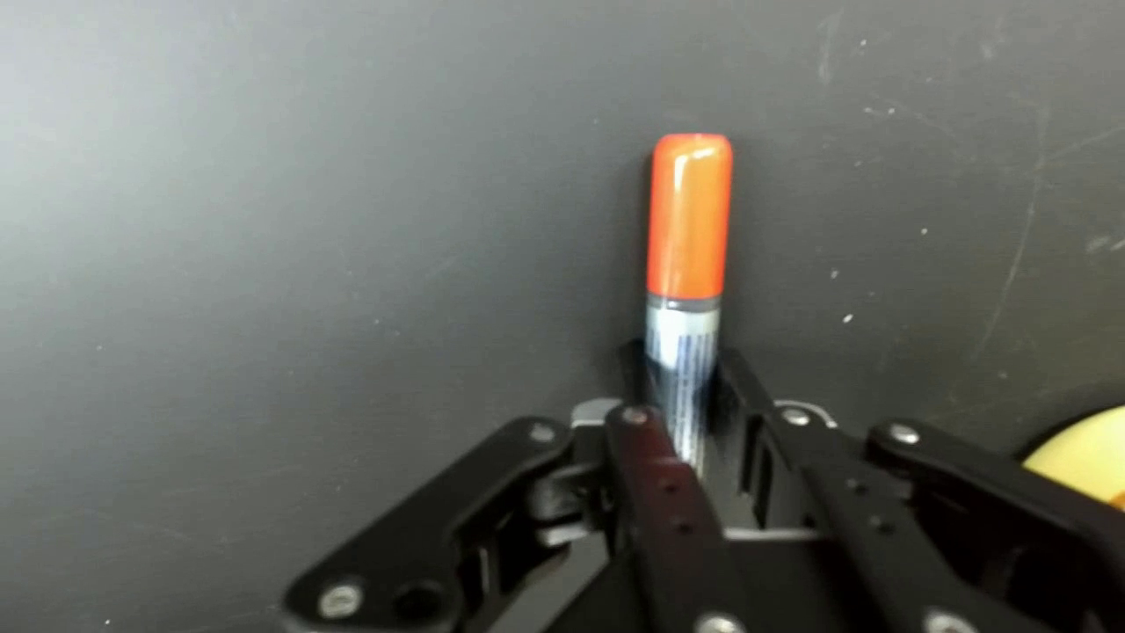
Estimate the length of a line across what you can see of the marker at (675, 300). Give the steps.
True size ≈ 1.7 cm
Edges: (648, 299), (719, 304)
Size in the image = √((719 - 648)² + (304 - 299)²) = 71 px
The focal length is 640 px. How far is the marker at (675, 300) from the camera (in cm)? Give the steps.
Distance = focal length · true size / size in the image = 640 · 1.7 / 71 = 15.3 cm
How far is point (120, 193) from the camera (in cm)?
15.9
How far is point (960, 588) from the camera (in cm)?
7.5
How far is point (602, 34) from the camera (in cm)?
14.9
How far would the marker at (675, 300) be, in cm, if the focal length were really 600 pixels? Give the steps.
Distance = focal length · true size / size in the image = 600 · 1.7 / 71 = 14.4 cm
